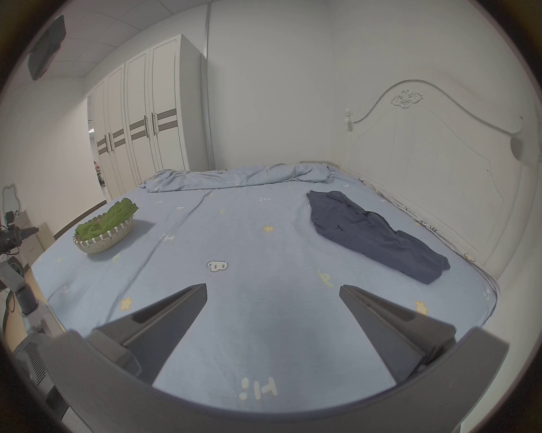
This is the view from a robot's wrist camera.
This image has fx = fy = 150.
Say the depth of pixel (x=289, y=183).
Roughly 900 millimetres
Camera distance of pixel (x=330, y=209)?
Roughly 538 millimetres
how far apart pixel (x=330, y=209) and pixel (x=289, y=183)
Roughly 420 millimetres
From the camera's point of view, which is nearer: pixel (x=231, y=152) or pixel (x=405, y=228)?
Pixel (x=405, y=228)
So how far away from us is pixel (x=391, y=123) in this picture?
Roughly 581 millimetres
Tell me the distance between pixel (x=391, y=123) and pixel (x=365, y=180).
Roughly 437 millimetres
